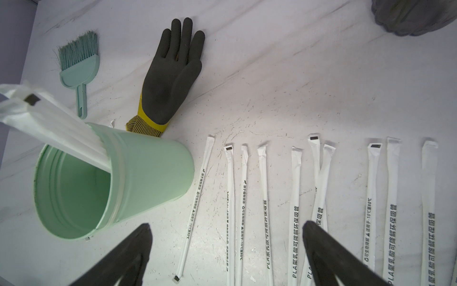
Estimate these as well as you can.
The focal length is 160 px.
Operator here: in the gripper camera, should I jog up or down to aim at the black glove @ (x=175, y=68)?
up

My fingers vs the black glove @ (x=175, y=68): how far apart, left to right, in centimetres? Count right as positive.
-9.6

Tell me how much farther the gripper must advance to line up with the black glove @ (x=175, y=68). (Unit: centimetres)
25.7

